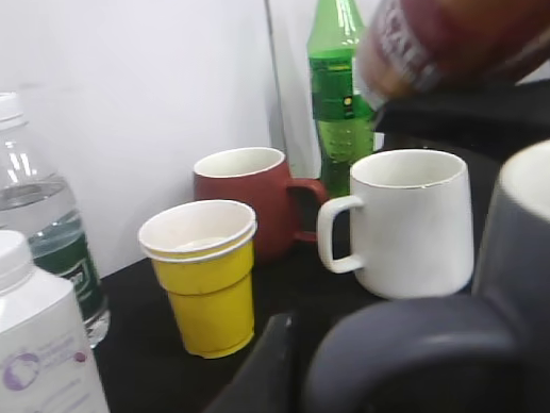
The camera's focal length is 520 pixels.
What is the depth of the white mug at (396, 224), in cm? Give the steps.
True size ≈ 10.7 cm
Edge pixels: (317, 224), (471, 224)
Apparent size = 471 - 317 = 154 px
Depth = focal length * true size / apparent size = 520 * 10.7 / 154 = 36.1 cm
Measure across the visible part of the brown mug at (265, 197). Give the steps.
True size ≈ 11.2 cm
Edge pixels: (220, 152), (308, 241)
Apparent size = sqrt((308 - 220)^2 + (241 - 152)^2) = 125 px
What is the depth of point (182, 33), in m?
0.467
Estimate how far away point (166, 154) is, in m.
0.476
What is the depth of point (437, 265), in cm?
34.8
